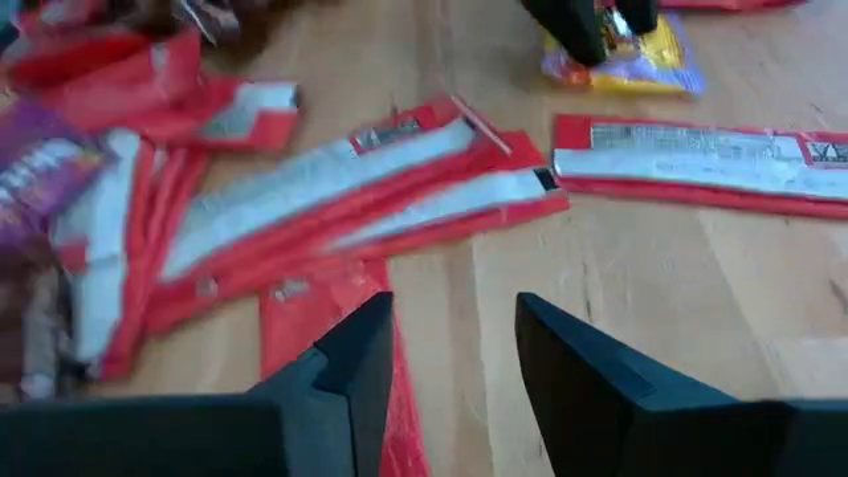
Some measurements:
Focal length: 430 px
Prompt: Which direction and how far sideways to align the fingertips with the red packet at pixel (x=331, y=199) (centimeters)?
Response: 4.8 centimeters left

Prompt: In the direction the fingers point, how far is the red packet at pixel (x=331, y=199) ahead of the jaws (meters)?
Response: Around 0.075 meters

